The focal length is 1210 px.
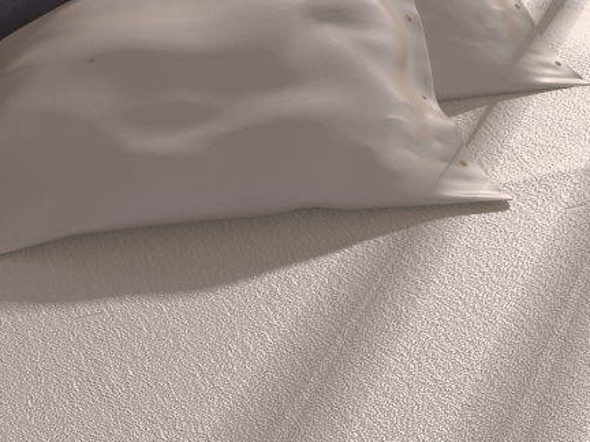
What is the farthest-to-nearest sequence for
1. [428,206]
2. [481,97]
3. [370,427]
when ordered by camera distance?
1. [481,97]
2. [428,206]
3. [370,427]

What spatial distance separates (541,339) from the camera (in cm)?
168

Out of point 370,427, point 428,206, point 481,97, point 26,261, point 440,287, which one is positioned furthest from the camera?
point 481,97

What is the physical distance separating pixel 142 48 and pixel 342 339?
50cm

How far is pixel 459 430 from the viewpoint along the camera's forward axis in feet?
5.01

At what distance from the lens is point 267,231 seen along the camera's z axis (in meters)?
1.74

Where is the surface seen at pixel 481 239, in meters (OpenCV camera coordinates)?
(0.27, 0.03, 1.81)

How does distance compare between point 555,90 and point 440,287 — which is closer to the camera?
point 440,287

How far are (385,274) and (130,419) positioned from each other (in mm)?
453

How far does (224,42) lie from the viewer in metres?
1.76

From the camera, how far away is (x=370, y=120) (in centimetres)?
181

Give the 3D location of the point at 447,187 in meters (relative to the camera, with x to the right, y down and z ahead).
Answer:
(0.23, -0.05, 1.86)

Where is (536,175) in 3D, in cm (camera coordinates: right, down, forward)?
(38, -7, 196)

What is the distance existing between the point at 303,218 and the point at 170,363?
1.17ft

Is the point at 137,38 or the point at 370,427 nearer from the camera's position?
the point at 370,427

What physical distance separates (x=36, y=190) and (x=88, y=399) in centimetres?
34

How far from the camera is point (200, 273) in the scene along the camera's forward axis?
65.1 inches

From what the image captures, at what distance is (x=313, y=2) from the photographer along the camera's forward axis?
1.85m

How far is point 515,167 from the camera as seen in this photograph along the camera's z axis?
1965 millimetres

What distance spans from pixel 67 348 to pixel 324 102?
1.78 feet

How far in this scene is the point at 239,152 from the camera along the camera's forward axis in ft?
5.61

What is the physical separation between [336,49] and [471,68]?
0.34m

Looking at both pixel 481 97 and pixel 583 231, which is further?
pixel 481 97
